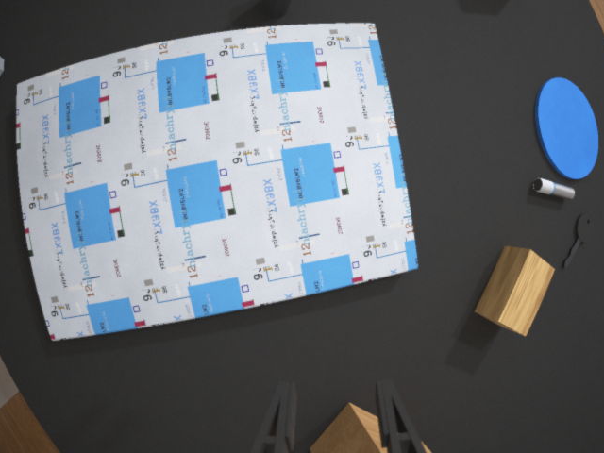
is the key seen at x=581, y=235 more distant from the lens than the book seen at x=210, y=176
(Y/N)
Y
The block seen at x=515, y=289 closer than the coaster seen at x=566, y=128? (Y/N)
Y
For the point at x=343, y=310 and the point at x=126, y=217, whose distance to the camera is larger?
the point at x=343, y=310
How far is the battery seen at x=553, y=189 from where the picture was taken (centimeters)? No need to be exact.
22cm
How far back from the lens is the point at x=134, y=9 (centimeters)? No need to be exact.
18cm
At what distance from the camera does the point at x=102, y=340 appear (centimeters)? No need to be exact.
19cm
Which of the point at x=507, y=127 and the point at x=281, y=237 is the camera farther from?
the point at x=507, y=127
Give me the depth of the point at x=414, y=160. Measure in centimeters. No need to be exact.
21cm
